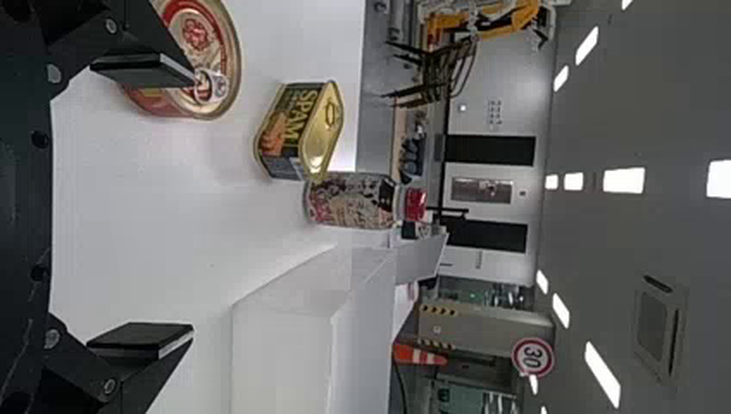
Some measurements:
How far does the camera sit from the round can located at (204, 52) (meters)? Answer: about 0.22m
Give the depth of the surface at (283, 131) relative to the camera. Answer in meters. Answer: about 0.32m
